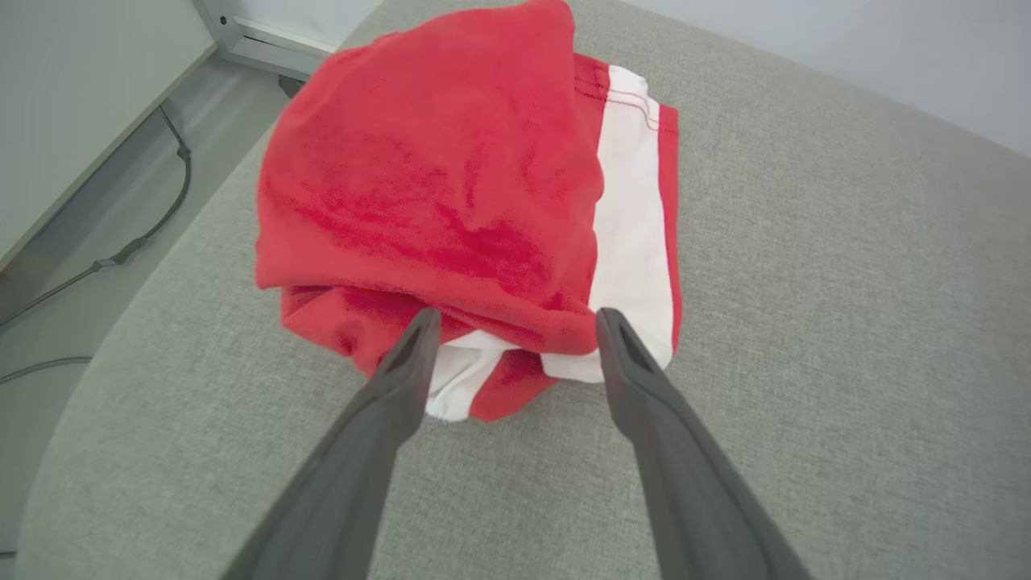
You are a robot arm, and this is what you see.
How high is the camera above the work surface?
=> Approximately 164 mm
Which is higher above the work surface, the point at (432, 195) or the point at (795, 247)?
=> The point at (432, 195)
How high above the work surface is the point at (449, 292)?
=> Approximately 50 mm
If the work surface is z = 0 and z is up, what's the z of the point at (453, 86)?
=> Approximately 61 mm
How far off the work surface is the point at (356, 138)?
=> Approximately 65 mm
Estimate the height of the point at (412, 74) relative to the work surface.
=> Approximately 68 mm
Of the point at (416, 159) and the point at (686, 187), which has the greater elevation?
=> The point at (416, 159)
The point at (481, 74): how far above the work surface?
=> Approximately 57 mm
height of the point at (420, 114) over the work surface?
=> Approximately 64 mm
